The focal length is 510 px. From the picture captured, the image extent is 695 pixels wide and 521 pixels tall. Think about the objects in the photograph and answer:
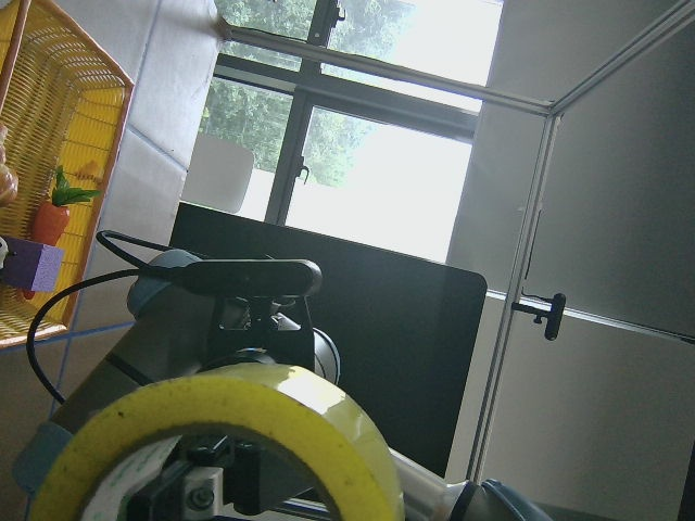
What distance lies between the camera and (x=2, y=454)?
756mm

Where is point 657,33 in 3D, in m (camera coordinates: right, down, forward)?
(0.601, -0.448, 0.975)

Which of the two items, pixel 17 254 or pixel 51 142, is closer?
pixel 17 254

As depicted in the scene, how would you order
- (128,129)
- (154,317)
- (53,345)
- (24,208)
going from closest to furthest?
(154,317) < (24,208) < (53,345) < (128,129)

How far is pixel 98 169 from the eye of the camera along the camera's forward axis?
76.7 centimetres

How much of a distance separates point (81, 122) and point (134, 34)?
236mm

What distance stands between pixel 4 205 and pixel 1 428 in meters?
0.361

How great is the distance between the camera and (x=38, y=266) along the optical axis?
0.646 m

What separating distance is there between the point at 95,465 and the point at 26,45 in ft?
1.998

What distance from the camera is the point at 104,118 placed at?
2.516 feet

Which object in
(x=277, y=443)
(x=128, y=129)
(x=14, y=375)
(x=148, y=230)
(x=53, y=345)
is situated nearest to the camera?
(x=277, y=443)

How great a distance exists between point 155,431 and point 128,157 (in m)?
0.898

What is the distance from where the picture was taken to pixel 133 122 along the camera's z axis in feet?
3.167

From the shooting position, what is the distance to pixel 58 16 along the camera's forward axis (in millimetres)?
573

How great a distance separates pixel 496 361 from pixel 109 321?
3.147ft

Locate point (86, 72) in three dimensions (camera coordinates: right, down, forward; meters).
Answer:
(-0.373, -0.273, 0.718)

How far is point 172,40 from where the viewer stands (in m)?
1.054

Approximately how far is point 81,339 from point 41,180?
36.4cm

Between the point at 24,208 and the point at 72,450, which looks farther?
the point at 24,208

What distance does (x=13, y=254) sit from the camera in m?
0.639

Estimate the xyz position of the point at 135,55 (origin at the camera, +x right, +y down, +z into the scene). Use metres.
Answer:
(-0.384, -0.375, 0.910)

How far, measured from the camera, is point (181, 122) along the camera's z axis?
1221 mm

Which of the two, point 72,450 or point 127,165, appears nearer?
point 72,450
